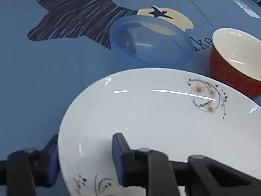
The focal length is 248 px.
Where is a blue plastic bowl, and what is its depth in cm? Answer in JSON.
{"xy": [151, 44], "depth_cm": 31.5}
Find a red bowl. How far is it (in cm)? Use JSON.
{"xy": [245, 61], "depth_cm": 31.3}
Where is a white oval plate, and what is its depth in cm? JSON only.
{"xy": [173, 124], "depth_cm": 18.3}
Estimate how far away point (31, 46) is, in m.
0.318
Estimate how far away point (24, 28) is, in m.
0.349
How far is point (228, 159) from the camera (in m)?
0.172
